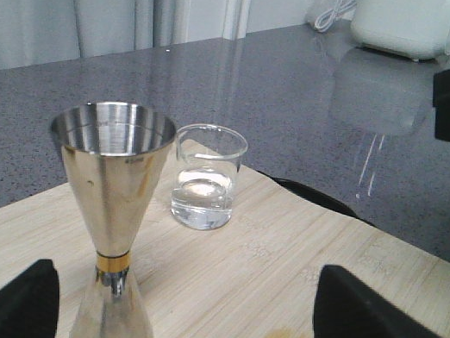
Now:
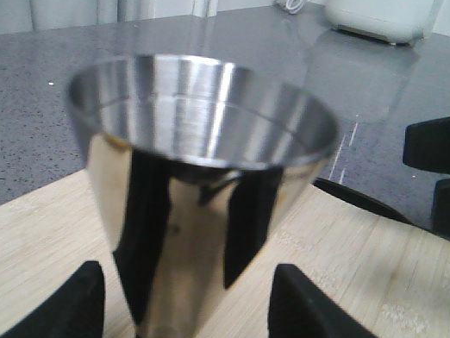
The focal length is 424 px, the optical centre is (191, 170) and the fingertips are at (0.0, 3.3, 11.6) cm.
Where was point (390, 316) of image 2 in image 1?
[306, 276]
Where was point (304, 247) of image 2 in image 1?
[256, 228]
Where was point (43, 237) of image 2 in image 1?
[67, 214]
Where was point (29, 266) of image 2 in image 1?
[55, 231]
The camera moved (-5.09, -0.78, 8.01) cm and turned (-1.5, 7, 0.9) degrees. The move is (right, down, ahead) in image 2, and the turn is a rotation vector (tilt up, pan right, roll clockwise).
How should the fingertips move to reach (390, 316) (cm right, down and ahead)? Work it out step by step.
In image 1: (306, 276)
Lens distortion: small
Without the rotation = (306, 276) rotated by (1.5, -7, -0.9) degrees = (253, 260)
Parallax in x = 253 - 390 = -137 px
Pixels from centre = 253 - 191 = 62 px
Depth = (focal length × move right - pixels from centre × move ahead) / parallax = (424 × (-5.09) - 62 × 8.01) / (-137) = (-2158.16 - 496.62) / (-137) = -2654.78 / (-137) = 19.4 cm
Right of the camera = (x - centre x) × depth / focal length = (390 - 191) × 19.4 / 424 = 9.1 cm
Down from the camera = (y - centre y) × depth / focal length = (316 - 170) × 19.4 / 424 = 6.7 cm
Offset = (right, down, depth) - fingertips = (9.1, 6.7, 19.4) - (0.0, 3.3, 11.6) = (9.1, 3.4, 7.8) cm
Between the fingers? no
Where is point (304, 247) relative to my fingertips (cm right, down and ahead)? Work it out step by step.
In image 1: (256, 228)
Lens distortion: small
Without the rotation = (256, 228) rotated by (1.5, -7, -0.9) degrees = (204, 216)
Parallax in x = 204 - 304 = -100 px
Pixels from centre = 204 - 191 = 13 px
Depth = (focal length × move right - pixels from centre × move ahead) / parallax = (424 × (-5.09) - 13 × 8.01) / (-100) = (-2158.16 - 104.13) / (-100) = -2262.29 / (-100) = 22.6 cm
Right of the camera = (x - centre x) × depth / focal length = (304 - 191) × 22.6 / 424 = 6.0 cm
Down from the camera = (y - centre y) × depth / focal length = (247 - 170) × 22.6 / 424 = 4.1 cm
Offset = (right, down, depth) - fingertips = (6.0, 4.1, 22.6) - (0.0, 3.3, 11.6) = (6.0, 0.8, 11.0) cm
Between the fingers? no
